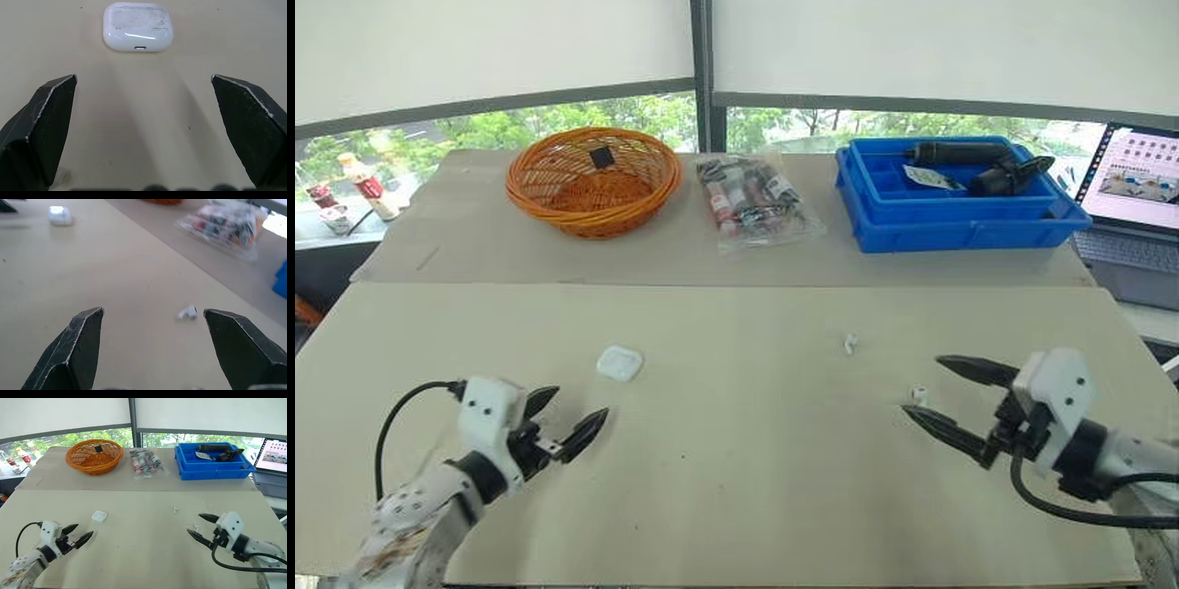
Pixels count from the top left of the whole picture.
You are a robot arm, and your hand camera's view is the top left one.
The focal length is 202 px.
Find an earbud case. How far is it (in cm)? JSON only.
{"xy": [138, 26], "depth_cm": 14.1}
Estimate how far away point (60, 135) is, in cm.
7.5
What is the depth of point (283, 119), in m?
0.061
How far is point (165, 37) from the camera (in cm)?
14.3
